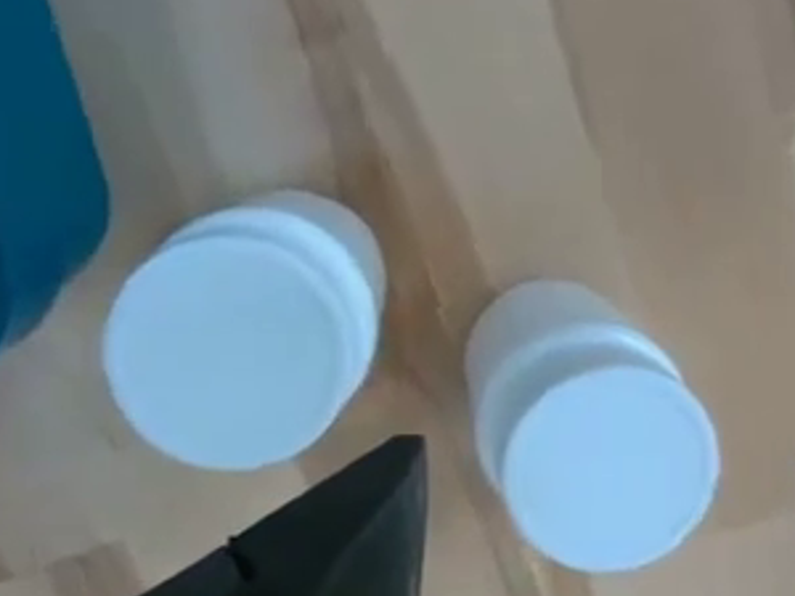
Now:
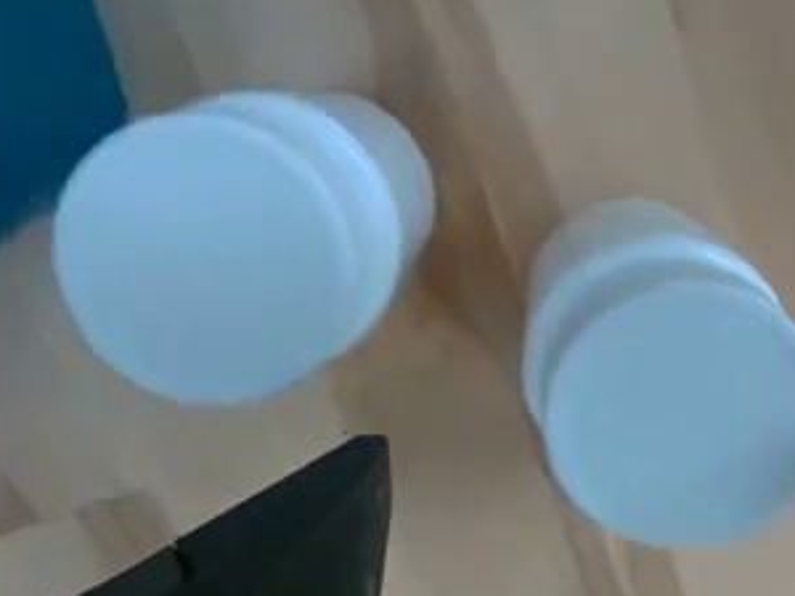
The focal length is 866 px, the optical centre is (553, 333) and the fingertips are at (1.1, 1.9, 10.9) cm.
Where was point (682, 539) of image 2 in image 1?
[613, 566]
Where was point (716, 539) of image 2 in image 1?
[637, 565]
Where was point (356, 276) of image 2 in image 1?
[352, 363]
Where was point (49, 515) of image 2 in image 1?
[20, 571]
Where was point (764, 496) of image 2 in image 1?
[671, 532]
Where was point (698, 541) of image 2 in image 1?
[623, 568]
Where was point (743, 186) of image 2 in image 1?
[644, 265]
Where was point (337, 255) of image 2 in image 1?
[340, 345]
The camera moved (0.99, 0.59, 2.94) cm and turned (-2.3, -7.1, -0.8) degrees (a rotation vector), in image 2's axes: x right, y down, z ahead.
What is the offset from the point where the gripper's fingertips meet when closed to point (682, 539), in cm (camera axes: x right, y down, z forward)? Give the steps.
Same point in image 1: (613, 566)
Lens distortion: small
Without the rotation = (613, 566) rotated by (2.3, 7.1, 0.8) degrees = (718, 534)
Shift in x = 718 − 682 = 36 px
Pixels from centre = 718 − 553 = 165 px
Depth = (focal length × move right − pixels from centre × move ahead) ÷ shift = (866 × 0.99 − 165 × 2.94) ÷ 36 = (857.34 − 485.1) ÷ 36 = 372.24 ÷ 36 = 10.3 cm
Right of the camera = (x − centre x) × depth ÷ focal length = (682 − 553) × 10.3 ÷ 866 = 1.5 cm
Down from the camera = (y − centre y) × depth ÷ focal length = (539 − 333) × 10.3 ÷ 866 = 2.5 cm
Offset = (right, down, depth) − fingertips = (1.5, 2.5, 10.3) − (1.1, 1.9, 10.9) = (0.4, 0.6, -0.6) cm
Is that point where the fingertips would close? yes
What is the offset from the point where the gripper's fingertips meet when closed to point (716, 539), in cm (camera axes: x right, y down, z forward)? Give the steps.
Same point in image 1: (637, 565)
Lens distortion: small
Without the rotation = (637, 565) rotated by (2.3, 7.1, 0.8) degrees = (743, 534)
Shift in x = 743 − 716 = 27 px
Pixels from centre = 743 − 553 = 190 px
Depth = (focal length × move right − pixels from centre × move ahead) ÷ shift = (866 × 0.99 − 190 × 2.94) ÷ 27 = (857.34 − 558.6) ÷ 27 = 298.74 ÷ 27 = 11.1 cm
Right of the camera = (x − centre x) × depth ÷ focal length = (716 − 553) × 11.1 ÷ 866 = 2.1 cm
Down from the camera = (y − centre y) × depth ÷ focal length = (539 − 333) × 11.1 ÷ 866 = 2.6 cm
Offset = (right, down, depth) − fingertips = (2.1, 2.6, 11.1) − (1.1, 1.9, 10.9) = (1.0, 0.7, 0.2) cm
Is that point where the fingertips would close? yes
